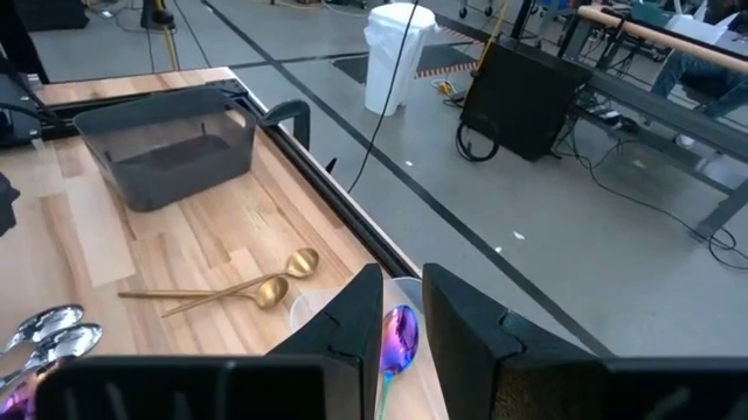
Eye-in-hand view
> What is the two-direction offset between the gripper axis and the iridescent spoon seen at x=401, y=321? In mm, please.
right 19, down 176
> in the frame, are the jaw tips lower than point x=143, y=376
no
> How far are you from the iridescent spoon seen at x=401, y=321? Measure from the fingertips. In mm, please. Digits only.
280
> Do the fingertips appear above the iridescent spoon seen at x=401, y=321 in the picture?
yes
